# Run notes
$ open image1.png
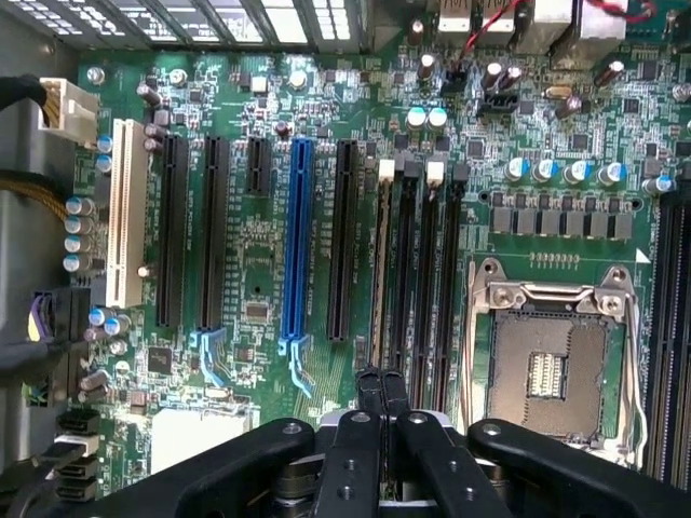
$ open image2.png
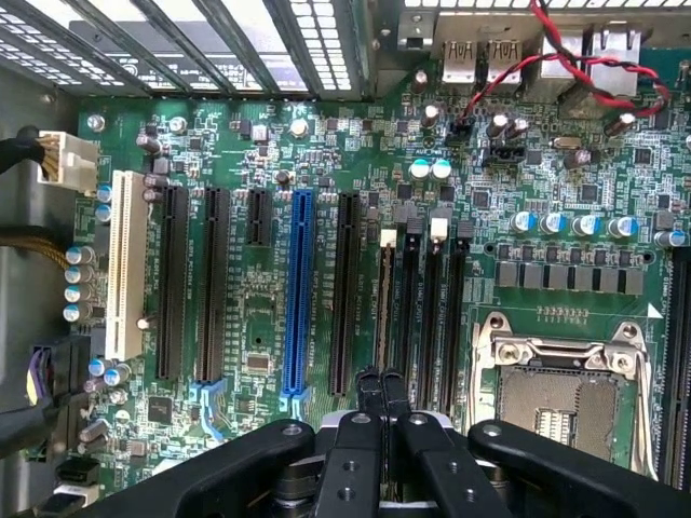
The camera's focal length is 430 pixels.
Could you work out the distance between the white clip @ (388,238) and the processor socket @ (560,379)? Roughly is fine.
10 centimetres.
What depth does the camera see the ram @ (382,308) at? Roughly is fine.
16 centimetres.
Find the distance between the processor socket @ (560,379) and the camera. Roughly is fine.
18 centimetres.
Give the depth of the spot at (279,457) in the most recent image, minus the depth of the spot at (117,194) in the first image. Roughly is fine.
-10 centimetres.
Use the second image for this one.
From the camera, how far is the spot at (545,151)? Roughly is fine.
18 centimetres.
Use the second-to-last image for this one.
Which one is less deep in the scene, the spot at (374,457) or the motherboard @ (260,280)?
The spot at (374,457).
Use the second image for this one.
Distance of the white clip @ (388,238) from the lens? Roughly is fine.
17 centimetres.
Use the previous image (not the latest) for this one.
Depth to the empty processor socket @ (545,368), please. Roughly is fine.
19 centimetres.
